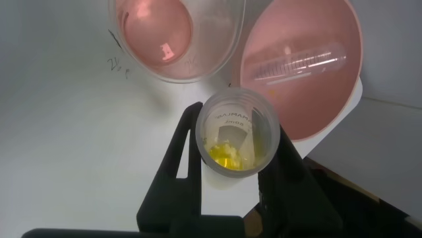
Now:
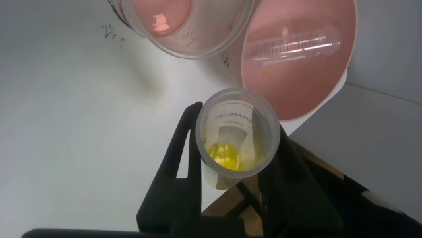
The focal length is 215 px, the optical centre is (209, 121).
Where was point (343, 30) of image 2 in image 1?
[347, 44]
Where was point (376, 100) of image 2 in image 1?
[397, 113]
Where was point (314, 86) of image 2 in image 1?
[323, 103]
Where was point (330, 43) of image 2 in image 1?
[336, 59]
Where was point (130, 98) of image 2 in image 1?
[136, 125]
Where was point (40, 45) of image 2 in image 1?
[52, 81]
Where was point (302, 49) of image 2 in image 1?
[307, 66]
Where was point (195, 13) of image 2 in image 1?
[196, 40]
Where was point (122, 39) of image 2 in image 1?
[128, 70]
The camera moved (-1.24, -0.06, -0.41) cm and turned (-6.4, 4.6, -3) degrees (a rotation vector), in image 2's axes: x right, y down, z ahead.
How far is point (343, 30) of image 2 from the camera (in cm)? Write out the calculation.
In image 1: (347, 44)
Lens distortion: small
Without the rotation = (347, 44) rotated by (6.4, -4.6, 3) degrees = (334, 27)
Parallax in x = 334 − 343 = -9 px, too small to triangulate
Depth ≈ 23.9 cm
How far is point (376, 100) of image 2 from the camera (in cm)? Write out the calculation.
In image 1: (397, 113)
Lens distortion: small
Without the rotation = (397, 113) rotated by (6.4, -4.6, 3) degrees = (370, 99)
Parallax in x = 370 − 376 = -6 px, too small to triangulate
Depth ≈ 36.6 cm
